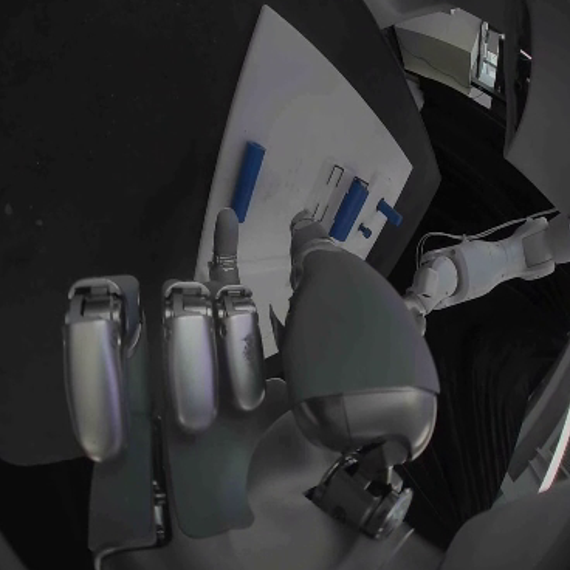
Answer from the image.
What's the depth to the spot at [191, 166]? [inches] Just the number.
5
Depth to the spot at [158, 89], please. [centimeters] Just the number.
8
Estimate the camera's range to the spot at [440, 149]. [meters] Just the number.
1.03
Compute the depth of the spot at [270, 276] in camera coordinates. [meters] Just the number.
0.23
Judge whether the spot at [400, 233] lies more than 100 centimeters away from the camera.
nope
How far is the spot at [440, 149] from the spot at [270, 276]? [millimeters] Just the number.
1468
